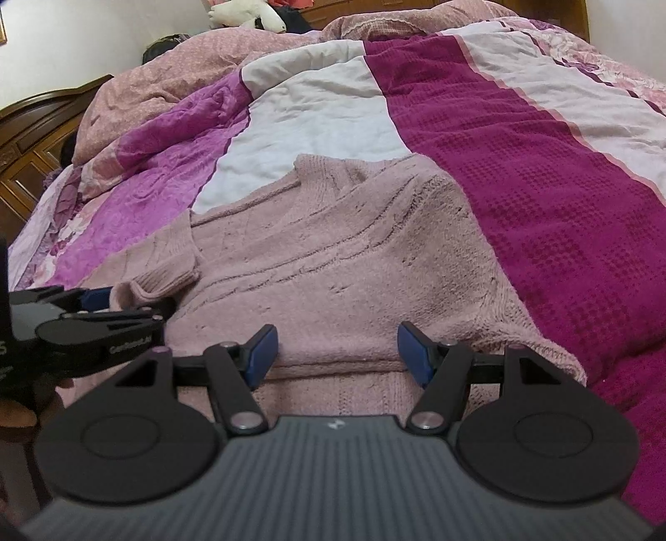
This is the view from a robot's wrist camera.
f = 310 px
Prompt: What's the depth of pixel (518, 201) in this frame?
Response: The depth is 20 cm.

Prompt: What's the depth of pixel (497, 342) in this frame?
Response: The depth is 11 cm.

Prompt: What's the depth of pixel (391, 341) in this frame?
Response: The depth is 15 cm.

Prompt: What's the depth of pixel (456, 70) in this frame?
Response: The depth is 43 cm.

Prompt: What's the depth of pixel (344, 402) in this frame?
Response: The depth is 14 cm.

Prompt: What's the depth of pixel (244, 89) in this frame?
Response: The depth is 61 cm.

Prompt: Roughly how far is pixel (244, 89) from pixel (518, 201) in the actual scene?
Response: I get 63 cm.

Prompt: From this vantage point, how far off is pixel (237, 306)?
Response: Depth: 19 cm.

